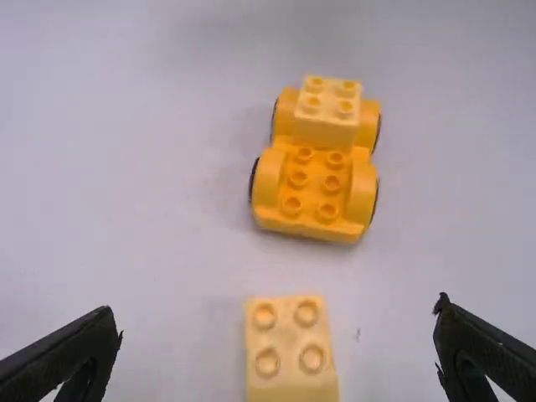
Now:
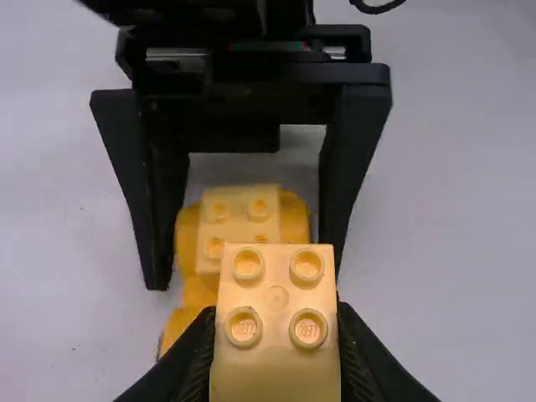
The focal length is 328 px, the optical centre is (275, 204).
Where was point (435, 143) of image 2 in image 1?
[476, 92]
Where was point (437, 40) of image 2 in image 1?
[493, 18]
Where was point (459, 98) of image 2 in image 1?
[504, 63]
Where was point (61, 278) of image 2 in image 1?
[163, 134]
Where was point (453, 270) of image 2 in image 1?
[474, 177]
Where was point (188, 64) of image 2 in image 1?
out of view
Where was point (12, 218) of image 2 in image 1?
[127, 91]
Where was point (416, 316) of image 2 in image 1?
[438, 201]
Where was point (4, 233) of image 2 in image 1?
[121, 99]
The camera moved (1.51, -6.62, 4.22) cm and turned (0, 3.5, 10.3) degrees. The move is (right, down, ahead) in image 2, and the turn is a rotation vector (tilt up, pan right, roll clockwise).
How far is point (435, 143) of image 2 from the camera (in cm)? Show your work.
Match in image 1: (476, 92)
Lens distortion: small
Without the rotation = (476, 92) rotated by (0, -3.5, -10.3) degrees = (427, 64)
Shift in y = 64 - 143 = -79 px
Pixels from centre = 64 - 204 = -140 px
Depth = (focal length * move down - pixels from centre * move ahead) / shift = (328 * (-6.62) - (-140) * 4.22) / (-79) = (-2171.36 - (-590.8)) / (-79) = -1580.56 / (-79) = 20.0 cm
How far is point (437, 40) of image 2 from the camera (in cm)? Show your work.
Match in image 1: (493, 18)
Lens distortion: small
Without the rotation = (493, 18) rotated by (0, -3.5, -10.3) degrees = (430, -9)
Shift in y = -9 - 40 = -49 px
Pixels from centre = -9 - 204 = -213 px
Depth = (focal length * move down - pixels from centre * move ahead) / shift = (328 * (-6.62) - (-213) * 4.22) / (-49) = (-2171.36 - (-898.86)) / (-49) = -1272.5 / (-49) = 26.0 cm
